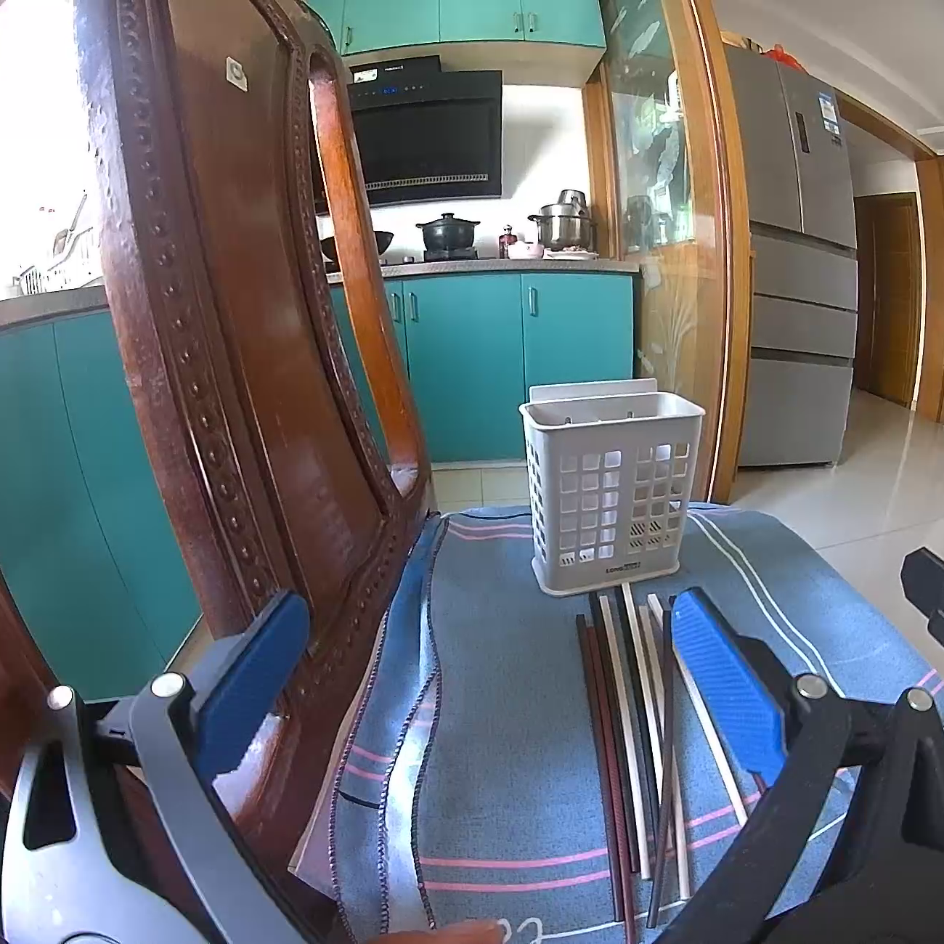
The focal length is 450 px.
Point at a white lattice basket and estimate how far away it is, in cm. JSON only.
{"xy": [609, 450], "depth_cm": 32.7}
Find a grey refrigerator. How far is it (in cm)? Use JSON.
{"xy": [803, 335], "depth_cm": 140.3}
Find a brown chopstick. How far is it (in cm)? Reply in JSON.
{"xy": [581, 624], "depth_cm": 33.0}
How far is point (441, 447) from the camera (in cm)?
171.6
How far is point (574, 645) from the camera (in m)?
0.312
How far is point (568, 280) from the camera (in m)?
1.492
